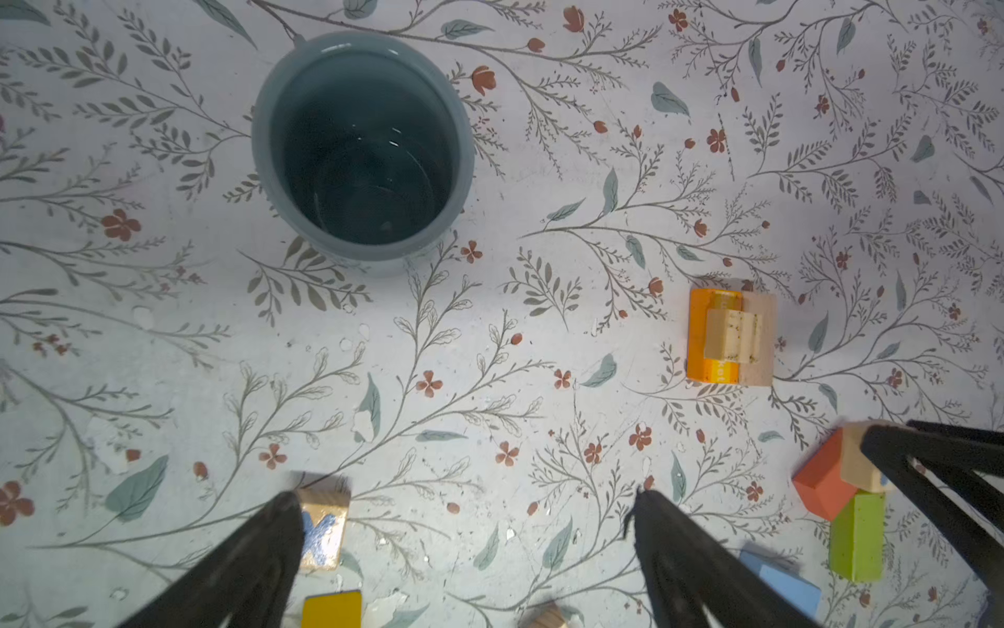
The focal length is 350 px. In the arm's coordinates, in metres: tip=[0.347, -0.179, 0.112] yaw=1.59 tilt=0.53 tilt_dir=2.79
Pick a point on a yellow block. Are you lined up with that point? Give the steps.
Yellow block: at (340, 607)
Going straight down, the gripper lands at: (428, 411)
Gap right in the image: about -0.046 m
Gap up in the image: about -0.094 m
Image right, in the arm's axes = (cos(yaw), sin(yaw)) = (cos(1.59), sin(1.59)) = (-0.019, 1.000)
Image up, in the arm's axes = (-sin(yaw), cos(yaw)) = (-1.000, -0.019)
Move = gap right * image right + gap up * image up = -0.046 * (-0.019, 1.000) + (-0.094) * (-1.000, -0.019) = (0.095, -0.044) m
Target = tip + move = (0.347, -0.179) + (0.095, -0.044) = (0.442, -0.223) m
Distance to move = sqrt(0.095^2 + (-0.044)^2) = 0.105 m
Lined up (within 0.02 m)? 0.105 >= 0.02, so no
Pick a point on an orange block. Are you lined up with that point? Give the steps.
Orange block: at (824, 491)
Going straight down, the gripper lands at: (428, 411)
Gap right in the image: about 0.283 m
Gap up in the image: about -0.064 m
Image right, in the arm's axes = (cos(yaw), sin(yaw)) = (cos(1.59), sin(1.59)) = (-0.019, 1.000)
Image up, in the arm's axes = (-sin(yaw), cos(yaw)) = (-1.000, -0.019)
Move = gap right * image right + gap up * image up = 0.283 * (-0.019, 1.000) + (-0.064) * (-1.000, -0.019) = (0.059, 0.284) m
Target = tip + move = (0.347, -0.179) + (0.059, 0.284) = (0.406, 0.105) m
Distance to move = sqrt(0.059^2 + 0.284^2) = 0.290 m
Lined up (within 0.02 m)? 0.290 >= 0.02, so no
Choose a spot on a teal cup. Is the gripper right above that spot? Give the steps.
Teal cup: at (361, 127)
Going straight down, the gripper lands at: (428, 411)
Gap right in the image: about -0.035 m
Gap up in the image: about 0.139 m
Image right, in the arm's axes = (cos(yaw), sin(yaw)) = (cos(1.59), sin(1.59)) = (-0.019, 1.000)
Image up, in the arm's axes = (-sin(yaw), cos(yaw)) = (-1.000, -0.019)
Move = gap right * image right + gap up * image up = -0.035 * (-0.019, 1.000) + 0.139 * (-1.000, -0.019) = (-0.138, -0.038) m
Target = tip + move = (0.347, -0.179) + (-0.138, -0.038) = (0.209, -0.217) m
Distance to move = sqrt((-0.138)^2 + (-0.038)^2) = 0.143 m
Lined up (within 0.02 m)? 0.143 >= 0.02, so no
